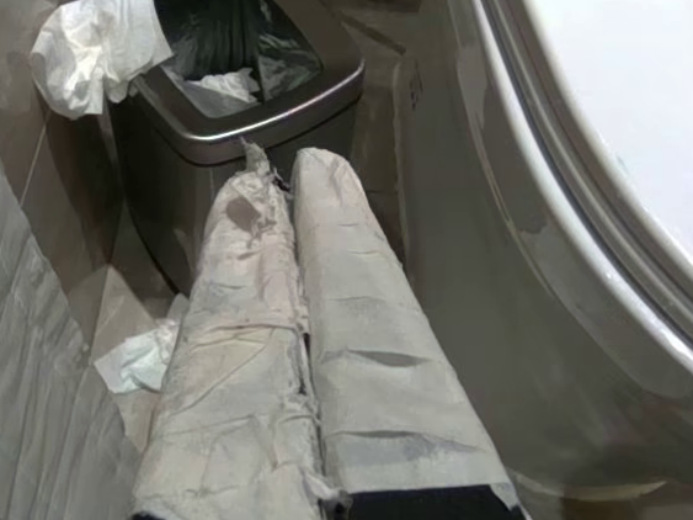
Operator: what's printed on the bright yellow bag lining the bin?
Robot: the liner isn't yellow, it's dark
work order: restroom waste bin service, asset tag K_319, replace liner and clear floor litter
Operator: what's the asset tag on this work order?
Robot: the asset tag is K_319.
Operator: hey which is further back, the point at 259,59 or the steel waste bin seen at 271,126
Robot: The point at 259,59, by depth.
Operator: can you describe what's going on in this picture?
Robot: two long gripper fingers wrapped in worn, off-white material reach toward a dark bin with a metallic rim. crumpled white paper or cloth hangs over the bin's edge, sits inside it and lies on the floor. a curved, glossy white fixture fills the right side, and there's a tiled surface on the left.
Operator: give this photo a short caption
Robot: a wrapped two-finger gripper reaches down near a bin and some crumpled white litter.
